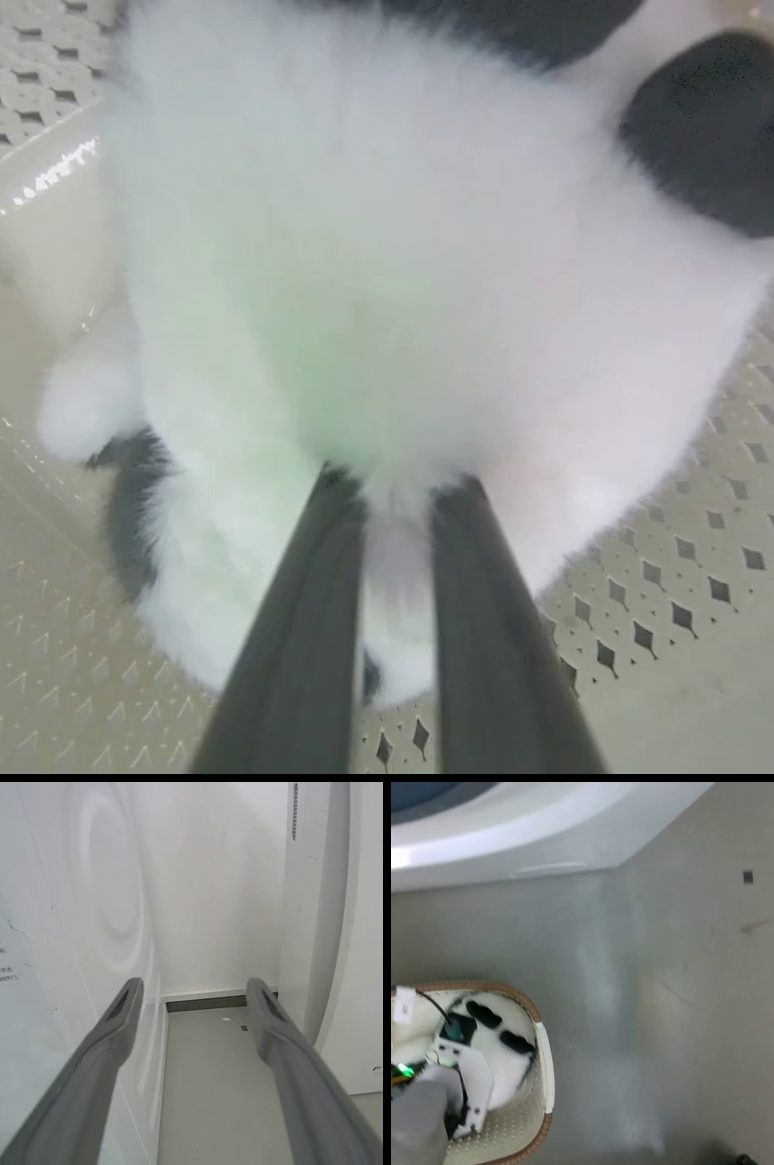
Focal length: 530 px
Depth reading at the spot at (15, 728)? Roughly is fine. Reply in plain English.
About 18 cm from the camera.
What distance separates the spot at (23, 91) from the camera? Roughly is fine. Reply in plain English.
Estimated at 16 cm.
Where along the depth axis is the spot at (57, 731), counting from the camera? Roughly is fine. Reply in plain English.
18 cm.
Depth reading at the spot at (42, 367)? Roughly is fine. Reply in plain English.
It's roughly 23 cm from the lens.
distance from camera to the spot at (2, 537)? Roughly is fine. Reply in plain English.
Roughly 21 cm.
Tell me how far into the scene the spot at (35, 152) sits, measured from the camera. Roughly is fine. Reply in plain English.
Its depth is about 19 cm.
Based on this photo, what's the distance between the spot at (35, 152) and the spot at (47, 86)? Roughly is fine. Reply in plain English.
Roughly 3 cm in a straight line.
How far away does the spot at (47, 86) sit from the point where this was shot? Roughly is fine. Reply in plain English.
I'd say 16 cm.
